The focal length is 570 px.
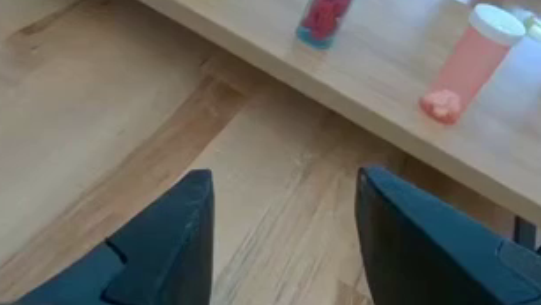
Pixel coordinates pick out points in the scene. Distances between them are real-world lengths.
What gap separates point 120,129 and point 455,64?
0.174 m

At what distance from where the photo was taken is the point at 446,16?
1.336ft

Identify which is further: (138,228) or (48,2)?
(48,2)

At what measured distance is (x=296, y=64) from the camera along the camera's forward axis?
0.988 ft

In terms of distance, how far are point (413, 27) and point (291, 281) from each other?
0.201 metres

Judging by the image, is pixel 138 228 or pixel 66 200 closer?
pixel 138 228

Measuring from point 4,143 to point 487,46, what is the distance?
23.3cm

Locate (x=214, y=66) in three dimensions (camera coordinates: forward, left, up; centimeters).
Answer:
(35.2, 3.6, 5.4)

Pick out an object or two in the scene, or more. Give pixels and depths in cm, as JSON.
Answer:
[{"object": "shelf", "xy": [404, 108], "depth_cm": 30.6}]

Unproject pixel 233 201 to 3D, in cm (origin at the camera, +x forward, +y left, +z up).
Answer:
(28.2, 1.9, -2.3)

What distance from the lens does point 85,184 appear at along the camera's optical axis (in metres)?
0.258

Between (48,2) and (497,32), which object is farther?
(48,2)

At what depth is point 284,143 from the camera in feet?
1.063

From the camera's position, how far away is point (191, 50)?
355 millimetres

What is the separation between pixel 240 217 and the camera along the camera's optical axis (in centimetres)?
27.7

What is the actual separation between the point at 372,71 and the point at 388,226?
240 millimetres

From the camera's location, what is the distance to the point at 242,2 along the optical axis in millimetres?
327

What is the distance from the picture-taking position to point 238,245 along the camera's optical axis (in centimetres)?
26.5
